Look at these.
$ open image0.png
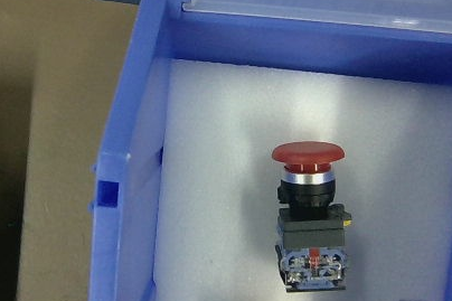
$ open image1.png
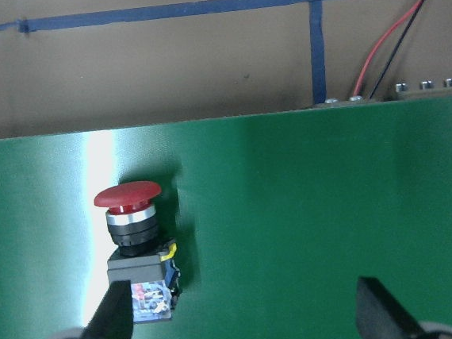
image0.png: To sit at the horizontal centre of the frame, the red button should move left.
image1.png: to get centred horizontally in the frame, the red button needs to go right.
